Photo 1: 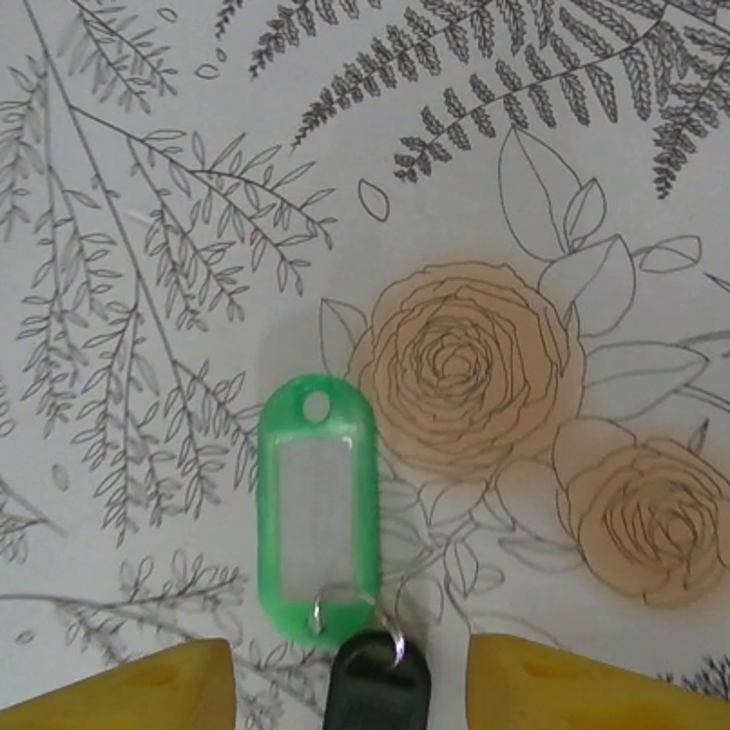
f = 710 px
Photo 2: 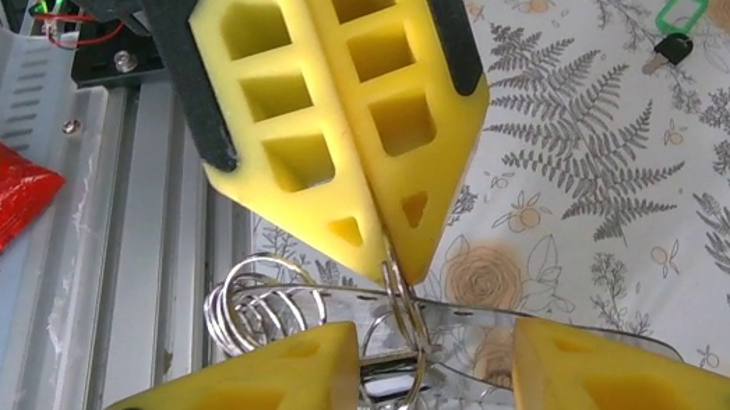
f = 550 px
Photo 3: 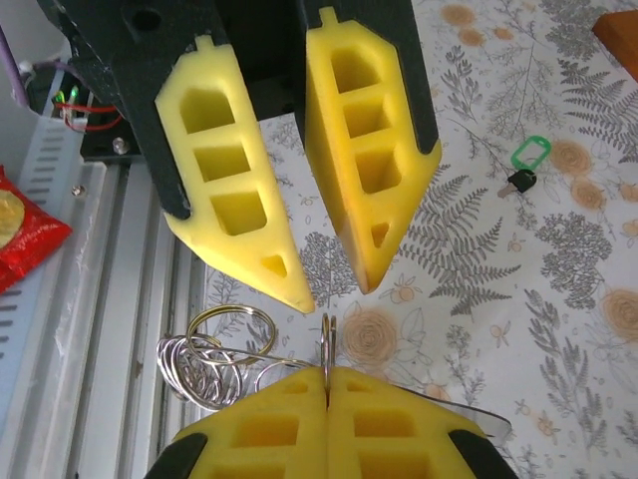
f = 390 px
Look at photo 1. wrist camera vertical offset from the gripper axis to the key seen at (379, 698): down by 2.5 centimetres
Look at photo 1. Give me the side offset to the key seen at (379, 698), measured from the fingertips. right by 0.5 centimetres
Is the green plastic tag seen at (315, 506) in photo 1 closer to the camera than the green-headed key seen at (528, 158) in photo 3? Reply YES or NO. YES
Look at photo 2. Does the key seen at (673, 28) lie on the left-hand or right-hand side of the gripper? right
